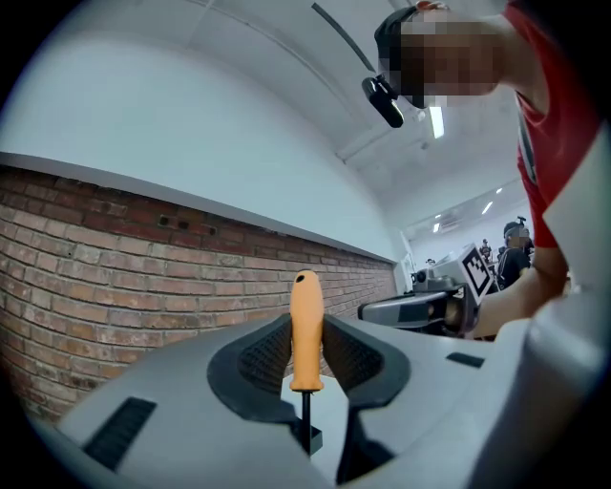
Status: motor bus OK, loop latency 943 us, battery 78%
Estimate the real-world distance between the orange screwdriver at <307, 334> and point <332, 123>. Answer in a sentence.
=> Taking depth into account, the orange screwdriver at <307, 334> and point <332, 123> are 8 feet apart.
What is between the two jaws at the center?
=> It is a screwdriver with an orange handle.
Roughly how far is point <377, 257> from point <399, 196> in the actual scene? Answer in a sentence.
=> The actual distance between point <377, 257> and point <399, 196> is close to 6 feet.
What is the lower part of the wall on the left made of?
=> Reddish-brown brick
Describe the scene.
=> A gripper with dark jaws holds an orange-handled tool in a large room with a brick and white wall. A person in a red top and dark cap leans in from the right, with another device bearing a black-and-white square marker near their arm. More people and ceiling lights can be seen in the background.
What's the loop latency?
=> 943 us
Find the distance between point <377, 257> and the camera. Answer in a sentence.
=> Measured from the camera, point <377, 257> is 6 feet away.
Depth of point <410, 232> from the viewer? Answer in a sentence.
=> Looking through the camera, point <410, 232> is about 16 feet away.
